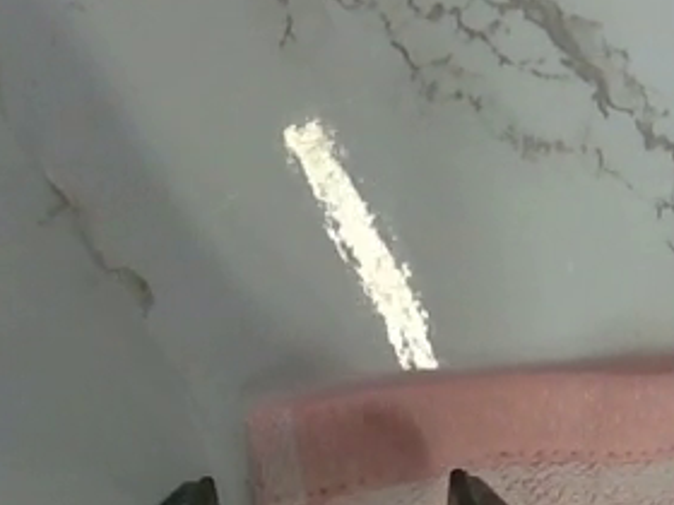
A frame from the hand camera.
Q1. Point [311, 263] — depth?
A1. 147 mm from the camera.

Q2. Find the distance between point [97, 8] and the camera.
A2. It's about 131 mm away.

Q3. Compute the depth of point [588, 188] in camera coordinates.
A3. The camera is 158 mm from point [588, 188].

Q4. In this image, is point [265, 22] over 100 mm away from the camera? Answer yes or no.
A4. Yes.

